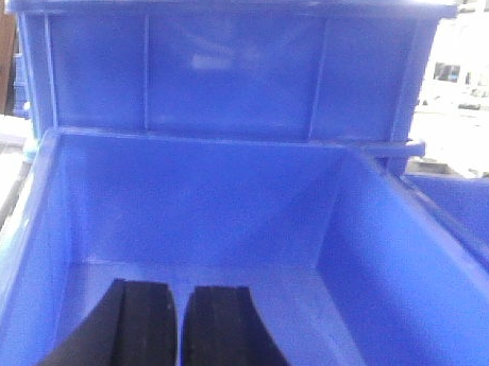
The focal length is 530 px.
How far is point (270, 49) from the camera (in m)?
0.565
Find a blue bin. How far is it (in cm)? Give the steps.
Pixel: (285, 63)
Opposite edges: (24, 56), (424, 64)
Apparent size = √((424 - 24)² + (64 - 56)²) = 400 px
Actual size ≈ 43.3 cm
Depth = focal length · actual size / apparent size = 530 · 43.3 / 400 = 57.4 cm
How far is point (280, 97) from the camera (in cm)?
58.9
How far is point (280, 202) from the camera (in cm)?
61.3
